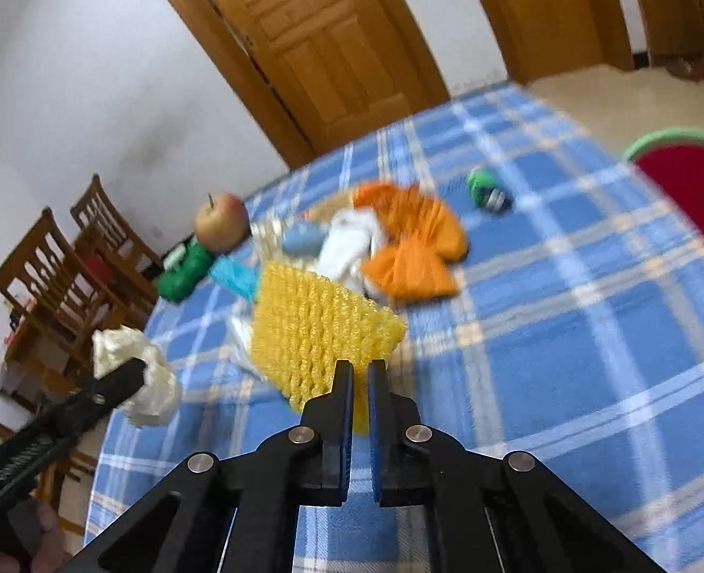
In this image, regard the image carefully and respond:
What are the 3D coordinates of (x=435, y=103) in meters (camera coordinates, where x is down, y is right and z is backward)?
(-0.987, 0.444, -1.527)

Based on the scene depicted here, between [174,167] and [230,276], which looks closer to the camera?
[230,276]

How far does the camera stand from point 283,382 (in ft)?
0.465

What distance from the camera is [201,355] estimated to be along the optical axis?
266 mm

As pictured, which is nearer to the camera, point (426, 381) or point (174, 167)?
point (426, 381)

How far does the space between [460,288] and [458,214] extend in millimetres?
68

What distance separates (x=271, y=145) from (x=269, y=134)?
67 millimetres

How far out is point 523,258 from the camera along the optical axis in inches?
6.65

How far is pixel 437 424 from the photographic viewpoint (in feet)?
0.445

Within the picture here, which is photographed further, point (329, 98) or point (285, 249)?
point (329, 98)

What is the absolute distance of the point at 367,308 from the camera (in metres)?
0.126

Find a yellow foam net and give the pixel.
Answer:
(317, 331)

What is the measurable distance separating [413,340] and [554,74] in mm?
2211

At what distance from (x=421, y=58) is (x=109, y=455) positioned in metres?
1.795

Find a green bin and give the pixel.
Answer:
[688,140]

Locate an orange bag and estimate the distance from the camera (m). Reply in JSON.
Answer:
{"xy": [413, 246], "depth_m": 0.180}

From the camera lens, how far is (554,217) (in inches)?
6.85

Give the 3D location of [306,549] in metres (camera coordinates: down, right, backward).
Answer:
(0.126, -0.023, -0.119)

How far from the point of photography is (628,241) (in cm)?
13.4

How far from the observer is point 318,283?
0.140 m
